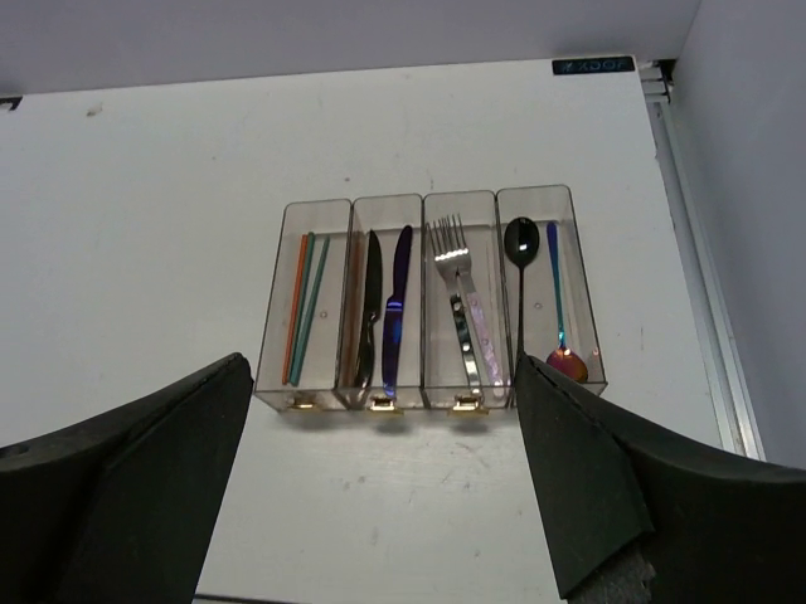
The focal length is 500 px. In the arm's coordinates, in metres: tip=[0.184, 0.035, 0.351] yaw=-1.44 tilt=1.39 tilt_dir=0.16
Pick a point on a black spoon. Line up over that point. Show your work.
Black spoon: pixel (522, 235)
Where the gripper would land: (450, 508)
Offset right in the image ~ 0.092 m
Offset up in the image ~ 0.280 m
Image right, in the arm's axes = (cos(yaw), sin(yaw)) = (cos(-1.44), sin(-1.44)) = (0.130, -0.991)
Image up, in the arm's axes = (-sin(yaw), cos(yaw)) = (0.991, 0.130)
Move = offset right * image right + offset up * image up = 0.092 * (0.130, -0.991) + 0.280 * (0.991, 0.130) = (0.289, -0.055) m
Goal = tip + move = (0.184, 0.035) + (0.289, -0.055) = (0.473, -0.020) m
Length of the move = sqrt(0.289**2 + (-0.055)**2) = 0.294 m
Lined up already (within 0.02 m)? 0.294 >= 0.02, so no
